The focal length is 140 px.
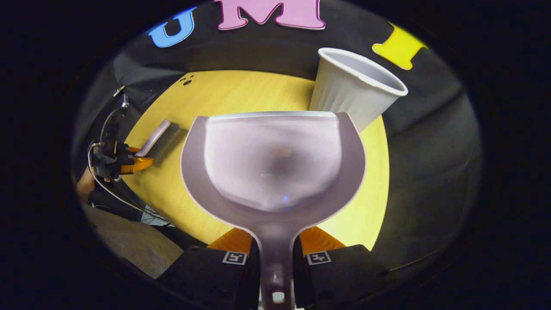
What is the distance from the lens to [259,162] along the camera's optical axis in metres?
0.168

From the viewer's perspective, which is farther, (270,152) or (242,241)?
(270,152)

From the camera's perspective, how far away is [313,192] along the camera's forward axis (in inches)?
6.11

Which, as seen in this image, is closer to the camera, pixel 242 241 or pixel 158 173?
pixel 242 241

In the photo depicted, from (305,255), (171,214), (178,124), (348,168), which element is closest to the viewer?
(305,255)

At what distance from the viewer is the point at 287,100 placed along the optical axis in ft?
1.307

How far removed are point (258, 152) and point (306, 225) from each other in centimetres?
11.0

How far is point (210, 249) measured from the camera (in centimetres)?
6.6

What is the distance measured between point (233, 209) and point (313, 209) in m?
0.085

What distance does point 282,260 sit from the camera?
0.076 meters

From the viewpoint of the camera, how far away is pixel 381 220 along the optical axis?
10.17 inches

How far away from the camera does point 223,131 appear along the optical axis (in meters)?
0.170

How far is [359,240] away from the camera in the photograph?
0.242 meters

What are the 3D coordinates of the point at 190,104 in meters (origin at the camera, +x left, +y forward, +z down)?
(0.312, 0.394, -0.221)

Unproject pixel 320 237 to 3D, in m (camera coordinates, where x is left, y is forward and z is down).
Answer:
(-0.037, 0.093, 0.075)

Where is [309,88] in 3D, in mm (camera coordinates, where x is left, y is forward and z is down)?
(-118, 427, -283)

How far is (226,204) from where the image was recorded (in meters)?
0.137

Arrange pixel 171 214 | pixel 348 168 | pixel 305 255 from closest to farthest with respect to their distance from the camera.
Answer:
pixel 305 255, pixel 348 168, pixel 171 214

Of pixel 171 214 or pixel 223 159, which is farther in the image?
pixel 171 214

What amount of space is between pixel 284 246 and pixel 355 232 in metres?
0.281

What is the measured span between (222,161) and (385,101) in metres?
0.298

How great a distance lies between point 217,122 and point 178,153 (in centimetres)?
26.2

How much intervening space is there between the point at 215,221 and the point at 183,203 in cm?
10.3
